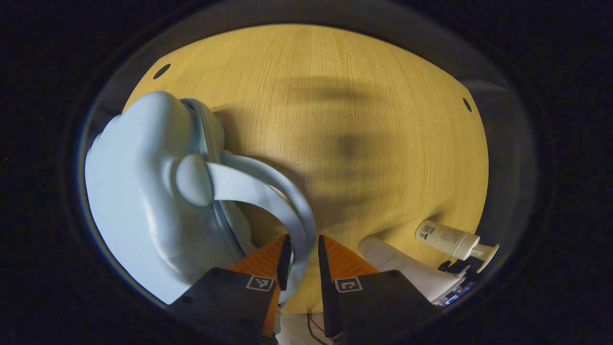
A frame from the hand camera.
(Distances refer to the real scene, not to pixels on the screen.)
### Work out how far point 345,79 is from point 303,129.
11.0 cm

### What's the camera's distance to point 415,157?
18.7 cm

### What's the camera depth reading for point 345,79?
17.4 cm

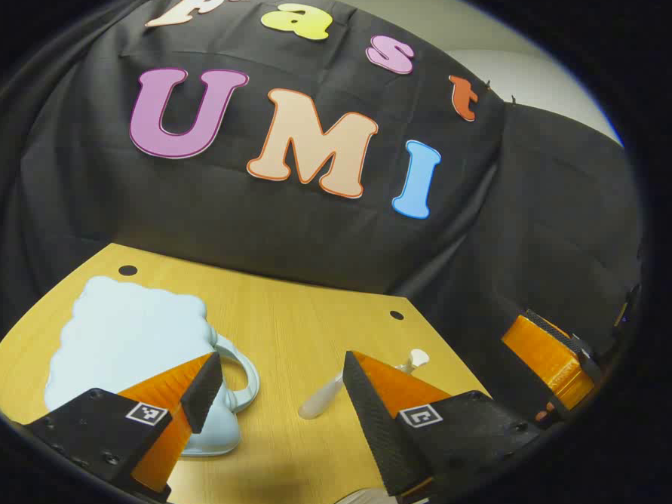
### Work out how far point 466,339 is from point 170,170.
114.1 cm

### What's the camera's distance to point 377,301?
83.0 cm

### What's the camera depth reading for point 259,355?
40.3 cm

